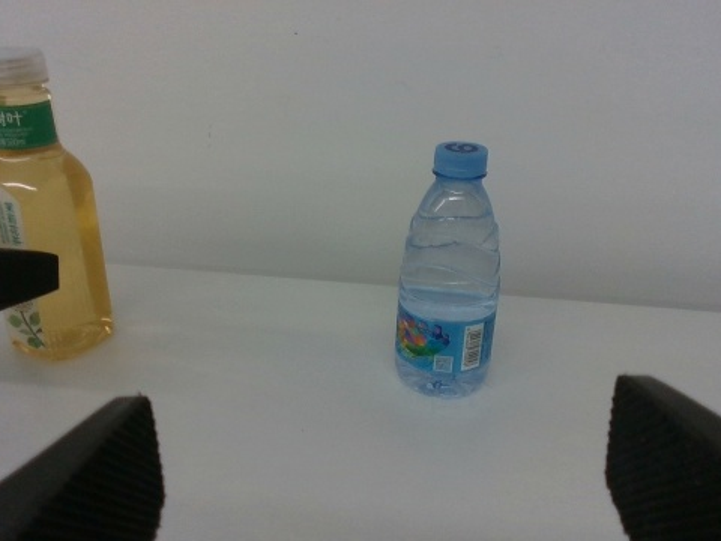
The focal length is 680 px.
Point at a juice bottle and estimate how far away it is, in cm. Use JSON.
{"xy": [38, 226], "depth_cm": 44.4}
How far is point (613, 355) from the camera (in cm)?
53.5
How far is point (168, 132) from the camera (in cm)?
64.1
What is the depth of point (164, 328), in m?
0.535
